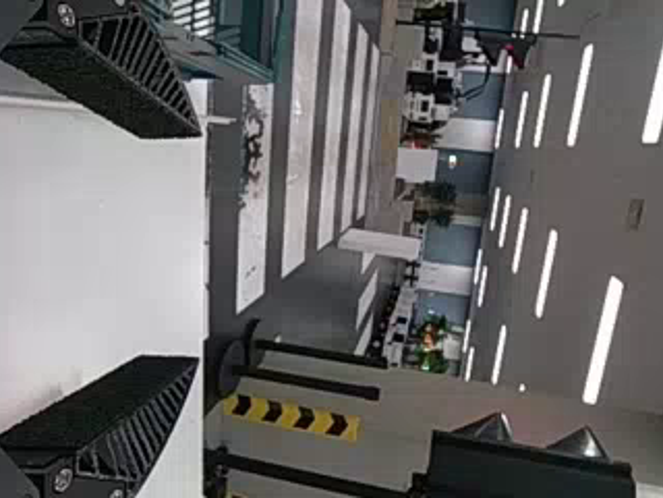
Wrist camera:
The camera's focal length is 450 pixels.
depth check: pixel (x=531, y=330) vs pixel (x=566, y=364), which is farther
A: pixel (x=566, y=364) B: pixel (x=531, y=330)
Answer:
B
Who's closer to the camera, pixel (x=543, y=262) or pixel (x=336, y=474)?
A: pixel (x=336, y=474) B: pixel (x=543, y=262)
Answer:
A
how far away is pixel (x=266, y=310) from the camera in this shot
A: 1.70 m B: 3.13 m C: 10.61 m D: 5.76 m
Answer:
B
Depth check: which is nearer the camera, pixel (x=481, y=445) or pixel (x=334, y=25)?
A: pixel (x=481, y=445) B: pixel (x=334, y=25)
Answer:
A
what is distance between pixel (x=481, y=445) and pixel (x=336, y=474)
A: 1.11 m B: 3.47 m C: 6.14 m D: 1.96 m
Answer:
A
